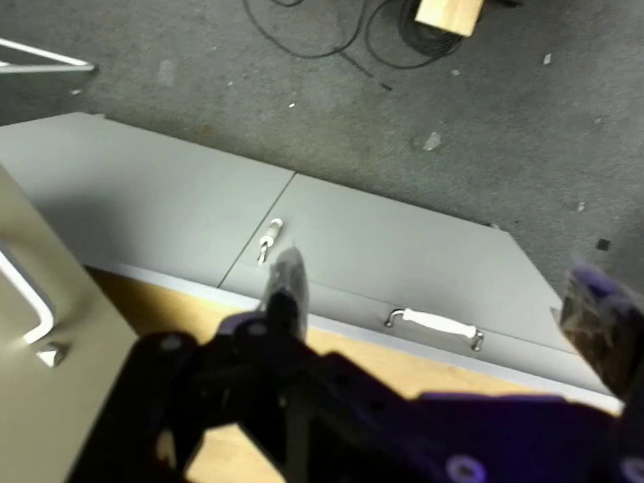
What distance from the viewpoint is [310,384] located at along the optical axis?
0.091 m

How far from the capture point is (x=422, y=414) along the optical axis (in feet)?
0.239

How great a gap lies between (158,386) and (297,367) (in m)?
0.025

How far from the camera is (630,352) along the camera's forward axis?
13.0cm

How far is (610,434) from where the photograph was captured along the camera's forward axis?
0.255ft

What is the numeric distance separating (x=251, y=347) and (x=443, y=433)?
0.161ft

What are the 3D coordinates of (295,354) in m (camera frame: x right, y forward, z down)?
(-0.005, 0.099, 0.023)

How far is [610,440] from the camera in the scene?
7.6 centimetres

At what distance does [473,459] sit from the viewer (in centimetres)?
6.6

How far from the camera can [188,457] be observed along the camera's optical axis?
2.69 inches

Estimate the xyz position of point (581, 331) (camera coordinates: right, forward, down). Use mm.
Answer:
(82, 154, 28)

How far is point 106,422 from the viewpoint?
0.240 ft

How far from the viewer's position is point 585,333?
152 millimetres

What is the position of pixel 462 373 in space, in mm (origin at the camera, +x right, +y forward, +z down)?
(166, 579, 156)

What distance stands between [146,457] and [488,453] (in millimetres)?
45

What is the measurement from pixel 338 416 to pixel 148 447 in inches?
1.21
